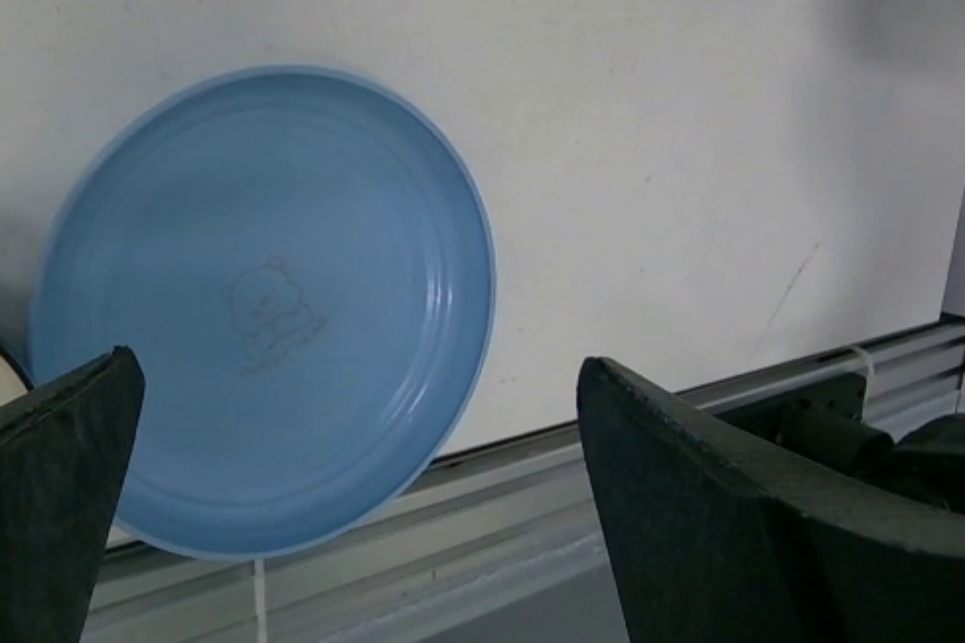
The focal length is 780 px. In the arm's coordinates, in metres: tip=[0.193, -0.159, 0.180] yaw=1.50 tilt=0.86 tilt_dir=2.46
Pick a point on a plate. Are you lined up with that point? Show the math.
Plate: at (277, 237)
Where the gripper would land, going straight down: (126, 244)
Offset right in the picture ~ 0.062 m
Offset up in the picture ~ -0.003 m
Picture right, in the arm's axes = (cos(yaw), sin(yaw)) = (cos(1.50), sin(1.50)) = (0.071, 0.997)
Picture up, in the arm's axes = (-sin(yaw), cos(yaw)) = (-0.997, 0.071)
Move = offset right * picture right + offset up * picture up = 0.062 * (0.071, 0.997) + (-0.003) * (-0.997, 0.071) = (0.007, 0.062) m
Goal = tip + move = (0.193, -0.159) + (0.007, 0.062) = (0.200, -0.097) m
Length of the move = sqrt(0.007**2 + 0.062**2) = 0.062 m
Lined up (within 0.02 m)? 0.062 >= 0.02, so no
